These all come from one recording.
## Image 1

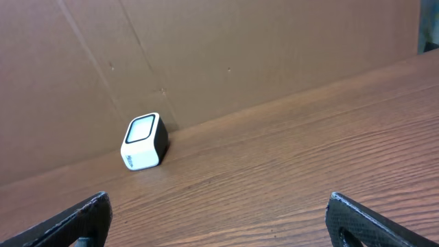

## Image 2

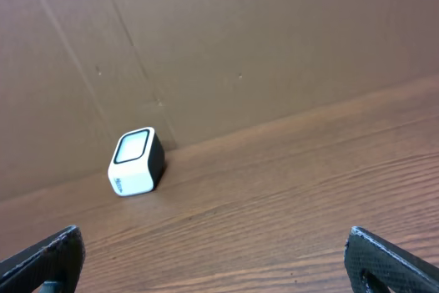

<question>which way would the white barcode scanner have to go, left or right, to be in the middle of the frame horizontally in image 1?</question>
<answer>Right.</answer>
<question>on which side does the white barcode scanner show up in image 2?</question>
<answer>Left.</answer>
